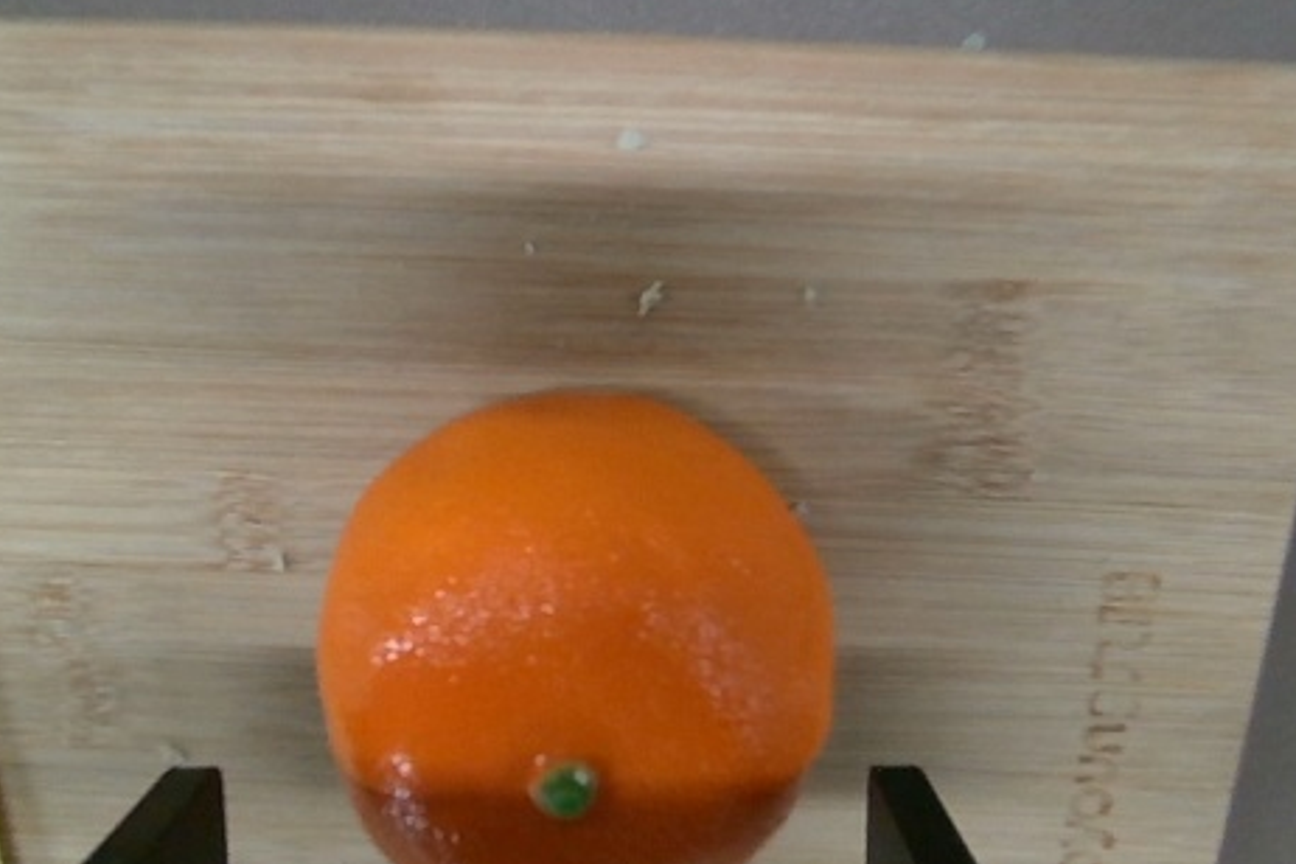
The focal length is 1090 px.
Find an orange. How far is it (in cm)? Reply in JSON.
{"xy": [573, 652], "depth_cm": 13.5}
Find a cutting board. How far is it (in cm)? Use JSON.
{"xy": [1033, 399], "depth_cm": 17.8}
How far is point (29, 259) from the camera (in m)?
0.175
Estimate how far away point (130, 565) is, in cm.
19.0
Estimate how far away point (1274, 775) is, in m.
0.211
